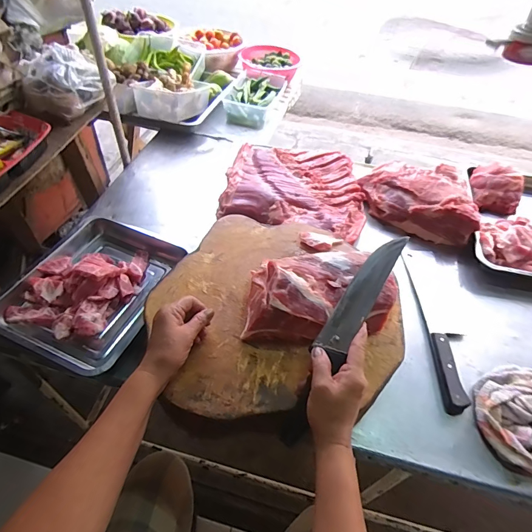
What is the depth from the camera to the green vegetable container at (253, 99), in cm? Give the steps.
Edges: (227, 122), (283, 79)
True size parallel to the image plane ~ 23.2 cm
Size in the image = sqrt((283 - 227)**2 + (122 - 79)**2) = 71 px
Focal length ~ 360 px
Distance = focal length * true size / size in the image = 360 * 23.2 / 71 = 117.6 cm
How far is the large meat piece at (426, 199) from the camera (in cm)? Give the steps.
Edges: (366, 202), (478, 207)
True size parallel to the image plane ~ 27.8 cm
Size in the image = sqrt((478 - 366)**2 + (207 - 202)**2) = 112 px
Distance = focal length * true size / size in the image = 360 * 27.8 / 112 = 89.4 cm
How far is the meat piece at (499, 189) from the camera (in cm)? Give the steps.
Edges: (470, 185), (524, 185)
True size parallel to the image plane ~ 14.1 cm
Size in the image = 524 - 470 = 54 px
Distance = focal length * true size / size in the image = 360 * 14.1 / 54 = 94.0 cm
